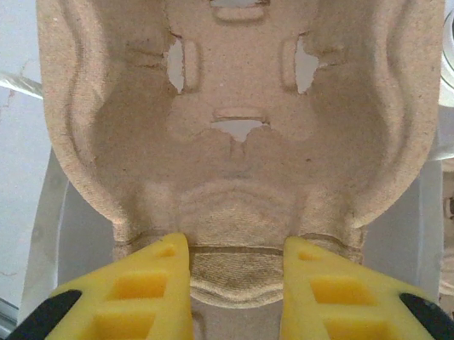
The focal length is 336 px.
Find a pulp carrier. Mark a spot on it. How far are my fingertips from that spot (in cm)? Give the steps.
Where the fingertips would meet: at (239, 255), depth ≈ 9.4 cm
Pulp carrier: at (236, 76), depth ≈ 11.9 cm
Forward = object depth - fingertip depth = 11.9 - 9.4 = 2.5 cm
Right of the fingertips ≈ -0.1 cm
Down from the fingertips ≈ -5.5 cm
Distance = √(forward² + right² + down²) = √(2.5² + (-0.1)² + (-5.5)²) = 6.0 cm
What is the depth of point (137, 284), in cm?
7.2
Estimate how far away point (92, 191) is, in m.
0.091
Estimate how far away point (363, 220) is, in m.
0.088
